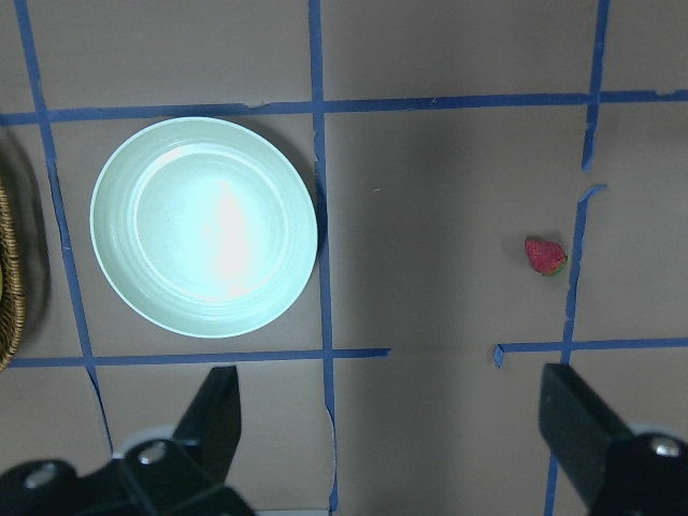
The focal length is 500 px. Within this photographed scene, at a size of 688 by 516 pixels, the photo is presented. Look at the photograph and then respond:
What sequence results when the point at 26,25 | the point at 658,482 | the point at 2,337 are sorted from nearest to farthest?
the point at 658,482, the point at 26,25, the point at 2,337

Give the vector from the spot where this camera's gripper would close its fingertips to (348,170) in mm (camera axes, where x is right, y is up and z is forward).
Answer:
(-15, 116, 293)

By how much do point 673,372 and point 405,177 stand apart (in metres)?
0.346

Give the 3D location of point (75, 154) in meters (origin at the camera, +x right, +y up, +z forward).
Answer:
(-0.246, 0.090, 0.445)

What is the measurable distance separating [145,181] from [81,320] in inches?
6.33

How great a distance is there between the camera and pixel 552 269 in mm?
453

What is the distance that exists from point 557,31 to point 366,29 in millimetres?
160

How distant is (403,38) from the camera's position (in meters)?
0.420

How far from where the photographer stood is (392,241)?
0.471m

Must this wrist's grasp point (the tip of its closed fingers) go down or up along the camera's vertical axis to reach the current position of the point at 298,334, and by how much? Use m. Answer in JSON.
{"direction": "down", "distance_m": 0.039}

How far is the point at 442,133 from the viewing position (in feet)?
1.454

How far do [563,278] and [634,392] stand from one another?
0.155 meters

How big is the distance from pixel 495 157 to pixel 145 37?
0.316 meters

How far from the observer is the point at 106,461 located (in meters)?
0.539

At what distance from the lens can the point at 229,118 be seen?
437 millimetres

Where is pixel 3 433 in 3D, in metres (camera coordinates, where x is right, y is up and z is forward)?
(-0.369, -0.188, 0.528)

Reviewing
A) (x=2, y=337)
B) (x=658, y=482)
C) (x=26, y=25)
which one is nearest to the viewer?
(x=658, y=482)

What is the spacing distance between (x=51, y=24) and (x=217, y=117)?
6.00 inches

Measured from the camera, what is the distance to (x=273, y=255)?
46.6 centimetres

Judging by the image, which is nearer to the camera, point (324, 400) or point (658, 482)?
point (658, 482)

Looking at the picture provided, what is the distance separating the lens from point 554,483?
0.554 meters

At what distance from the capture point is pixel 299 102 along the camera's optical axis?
0.434 metres

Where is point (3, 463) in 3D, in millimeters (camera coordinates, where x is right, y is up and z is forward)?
(-377, -224, 539)

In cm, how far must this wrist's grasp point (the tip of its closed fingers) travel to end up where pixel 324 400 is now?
38.0

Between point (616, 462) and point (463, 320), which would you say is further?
point (463, 320)

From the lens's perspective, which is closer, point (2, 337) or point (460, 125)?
point (460, 125)

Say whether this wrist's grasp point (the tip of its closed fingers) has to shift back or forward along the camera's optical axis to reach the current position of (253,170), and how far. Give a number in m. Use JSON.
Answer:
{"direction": "forward", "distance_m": 0.282}
